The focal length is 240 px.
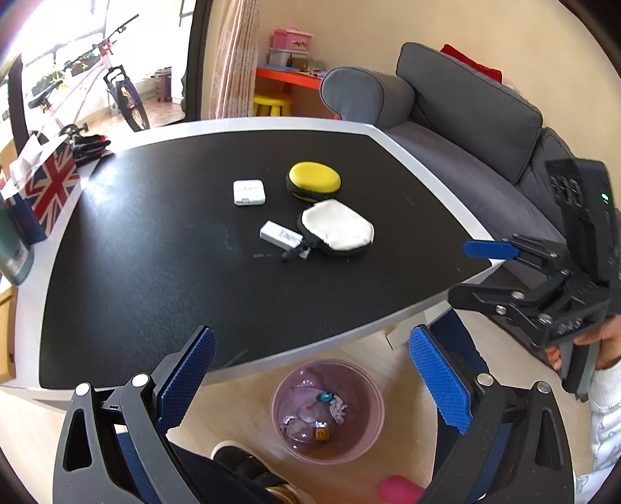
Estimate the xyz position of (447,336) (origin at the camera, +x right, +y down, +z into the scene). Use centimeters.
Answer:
(35.0, 21.3, 51.7)

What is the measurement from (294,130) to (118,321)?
0.487 meters

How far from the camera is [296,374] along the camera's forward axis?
0.416 m

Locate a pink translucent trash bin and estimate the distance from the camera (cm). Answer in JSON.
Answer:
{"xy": [328, 413], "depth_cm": 50.0}

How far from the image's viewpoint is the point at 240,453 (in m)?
0.375

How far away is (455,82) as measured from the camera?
0.740m

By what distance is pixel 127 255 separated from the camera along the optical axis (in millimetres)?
207

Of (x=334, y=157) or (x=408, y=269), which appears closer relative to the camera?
(x=408, y=269)

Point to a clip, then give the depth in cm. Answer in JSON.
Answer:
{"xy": [281, 237], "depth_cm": 25.3}

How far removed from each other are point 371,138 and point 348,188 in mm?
290

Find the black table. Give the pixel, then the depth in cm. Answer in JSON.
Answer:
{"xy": [153, 272], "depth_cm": 20.3}

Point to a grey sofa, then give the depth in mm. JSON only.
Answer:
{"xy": [467, 127], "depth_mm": 837}

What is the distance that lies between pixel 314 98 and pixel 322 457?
5.889 feet

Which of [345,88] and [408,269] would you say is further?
[345,88]

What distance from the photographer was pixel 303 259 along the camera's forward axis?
252 mm

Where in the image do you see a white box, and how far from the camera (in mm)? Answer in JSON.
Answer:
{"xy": [249, 193], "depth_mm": 294}

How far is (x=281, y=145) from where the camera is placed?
16.57 inches

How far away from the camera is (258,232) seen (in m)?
0.265

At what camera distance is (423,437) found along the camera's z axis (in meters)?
0.486

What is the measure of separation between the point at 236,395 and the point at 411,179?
0.643 metres

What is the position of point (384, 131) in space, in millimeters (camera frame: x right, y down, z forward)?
(243, -406, 704)

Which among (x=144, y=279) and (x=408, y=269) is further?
(x=408, y=269)

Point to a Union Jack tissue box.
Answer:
(48, 186)
